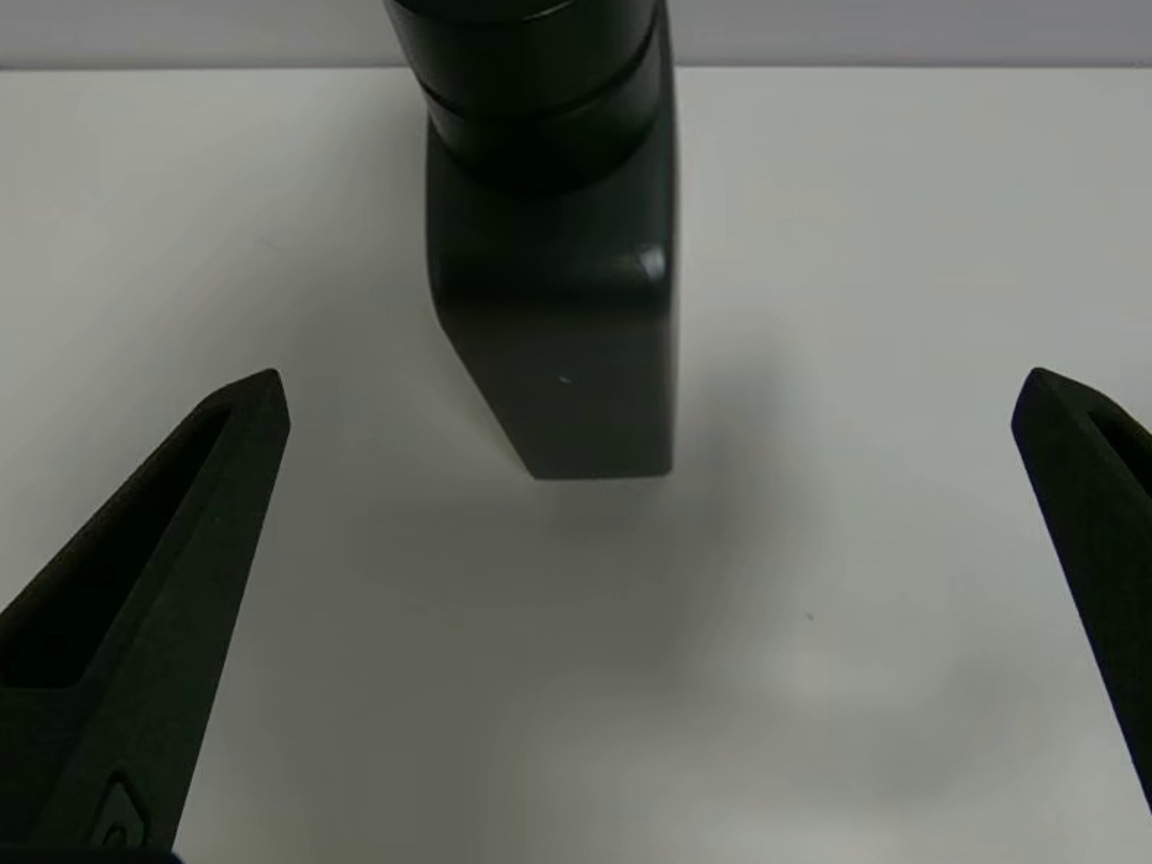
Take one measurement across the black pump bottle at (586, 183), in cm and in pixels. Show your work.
True span ≈ 3.5 cm
Edges: (425, 201), (677, 174)
Span in the image = √((677 - 425)² + (201 - 174)²) = 253 px
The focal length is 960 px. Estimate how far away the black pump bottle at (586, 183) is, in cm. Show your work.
Distance from the camera = focal length · true span / span in the image = 960 · 3.5 / 253 = 13.3 cm
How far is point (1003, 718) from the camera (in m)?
0.218
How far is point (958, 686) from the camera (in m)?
0.222
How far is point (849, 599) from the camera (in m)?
0.231
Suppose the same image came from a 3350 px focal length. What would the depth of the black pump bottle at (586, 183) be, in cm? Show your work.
Distance from the camera = focal length · true span / span in the image = 3350 · 3.5 / 253 = 46.3 cm
